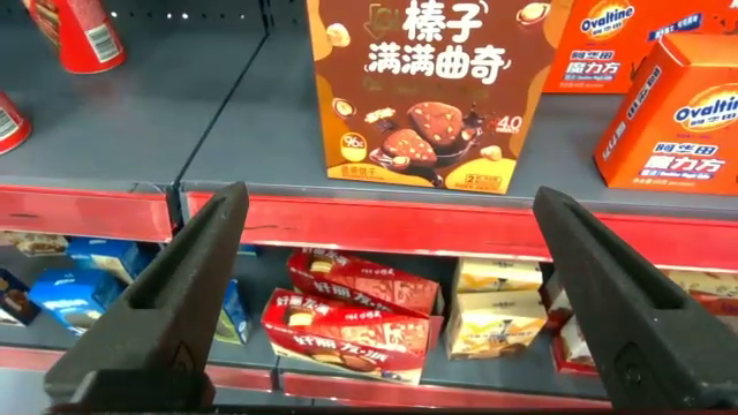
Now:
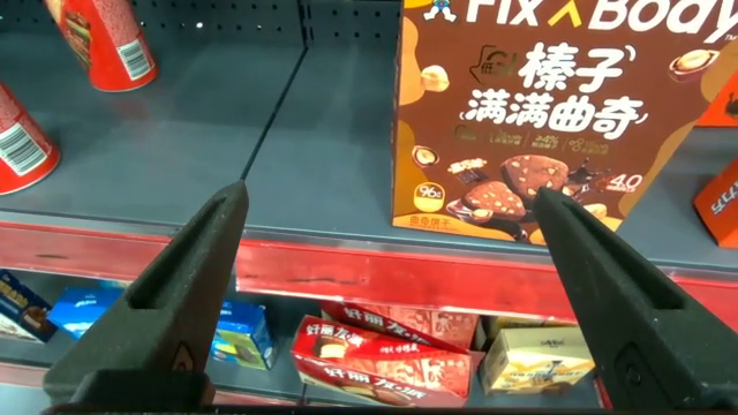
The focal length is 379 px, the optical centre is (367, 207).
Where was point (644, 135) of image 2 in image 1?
[512, 79]
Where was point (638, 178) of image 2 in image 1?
[518, 119]
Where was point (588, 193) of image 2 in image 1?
[483, 136]
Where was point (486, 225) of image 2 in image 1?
[406, 172]
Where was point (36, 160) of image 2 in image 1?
[8, 130]
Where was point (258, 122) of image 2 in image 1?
[217, 97]
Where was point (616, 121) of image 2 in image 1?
[488, 67]
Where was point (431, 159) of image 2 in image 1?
[350, 110]
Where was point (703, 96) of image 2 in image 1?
[549, 43]
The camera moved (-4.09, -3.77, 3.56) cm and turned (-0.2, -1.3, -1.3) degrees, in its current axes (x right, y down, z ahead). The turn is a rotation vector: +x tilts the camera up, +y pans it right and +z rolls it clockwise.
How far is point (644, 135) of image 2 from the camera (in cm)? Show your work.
Same point in image 1: (512, 79)
Lens distortion: small
Without the rotation = (512, 79) rotated by (0.2, 1.3, 1.3) degrees = (525, 80)
Shift in x = 525 - 644 = -119 px
Pixels from centre = 525 - 367 = 158 px
Depth = (focal length * move right - pixels from centre * move ahead) / shift = (379 * (-4.09) - 158 * 3.56) / (-119) = (-1550.11 - 562.48) / (-119) = -2112.59 / (-119) = 17.8 cm
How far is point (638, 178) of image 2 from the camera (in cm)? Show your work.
Same point in image 1: (518, 119)
Lens distortion: small
Without the rotation = (518, 119) rotated by (0.2, 1.3, 1.3) degrees = (530, 120)
Shift in x = 530 - 638 = -108 px
Pixels from centre = 530 - 367 = 163 px
Depth = (focal length * move right - pixels from centre * move ahead) / shift = (379 * (-4.09) - 163 * 3.56) / (-108) = (-1550.11 - 580.28) / (-108) = -2130.39 / (-108) = 19.7 cm
